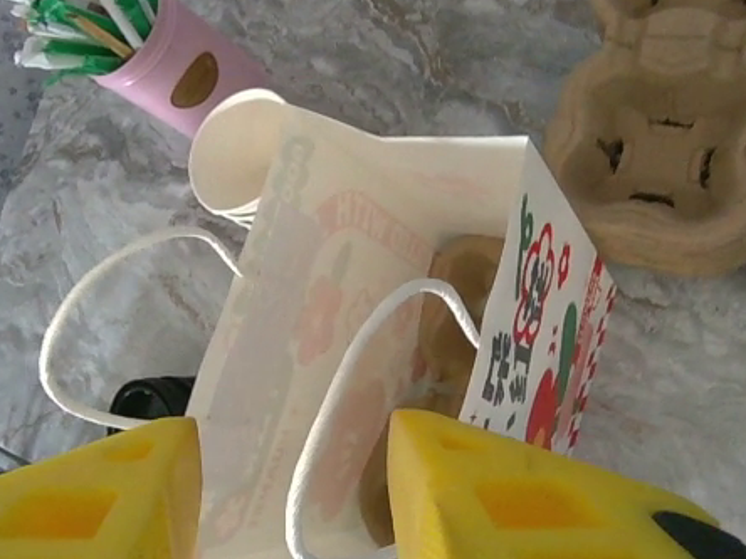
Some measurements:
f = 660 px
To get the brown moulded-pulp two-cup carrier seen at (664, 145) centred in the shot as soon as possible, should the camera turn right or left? Right.
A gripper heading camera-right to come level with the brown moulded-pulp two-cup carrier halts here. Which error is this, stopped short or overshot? Stopped short.
